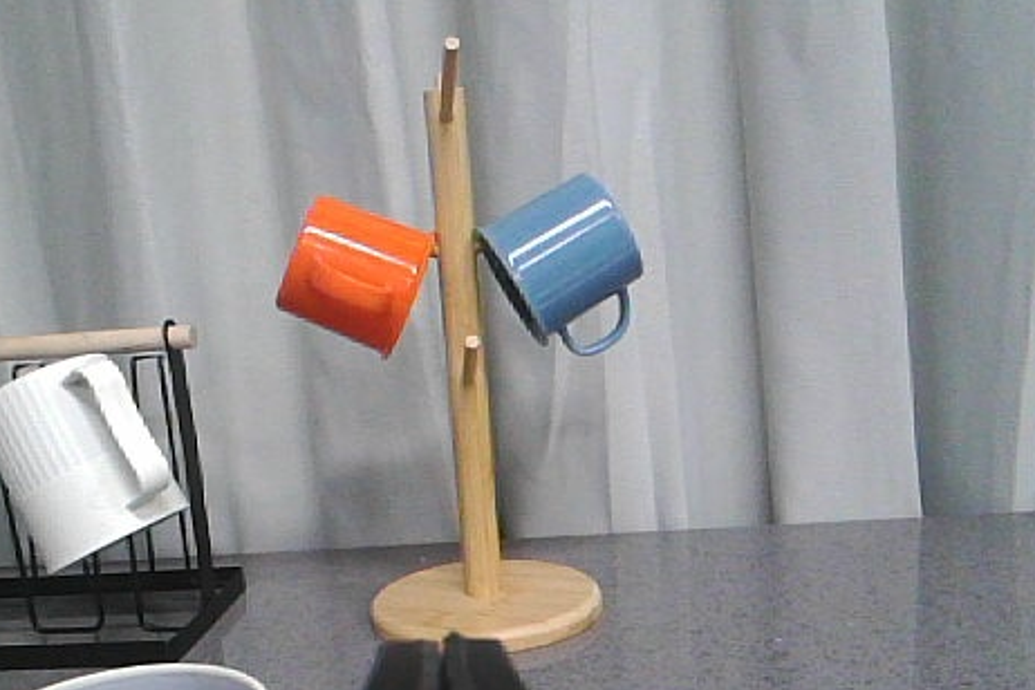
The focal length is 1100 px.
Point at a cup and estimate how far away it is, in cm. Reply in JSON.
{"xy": [563, 254], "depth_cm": 58.3}
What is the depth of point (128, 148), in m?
0.764
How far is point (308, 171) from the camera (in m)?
0.773
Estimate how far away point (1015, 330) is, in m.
0.716
